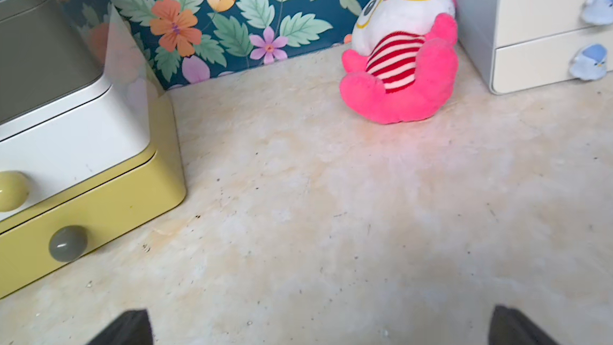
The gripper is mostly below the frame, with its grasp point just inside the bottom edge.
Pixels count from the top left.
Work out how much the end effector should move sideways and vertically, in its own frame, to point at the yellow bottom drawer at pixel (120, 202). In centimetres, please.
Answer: Left 17.9 centimetres, down 12.2 centimetres.
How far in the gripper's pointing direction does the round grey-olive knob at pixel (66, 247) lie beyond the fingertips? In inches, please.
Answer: 6.8 inches.
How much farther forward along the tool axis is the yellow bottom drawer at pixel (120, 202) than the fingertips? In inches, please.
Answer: 8.0 inches.
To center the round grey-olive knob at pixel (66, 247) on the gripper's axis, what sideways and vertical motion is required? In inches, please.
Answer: Left 8.5 inches, down 5.6 inches.
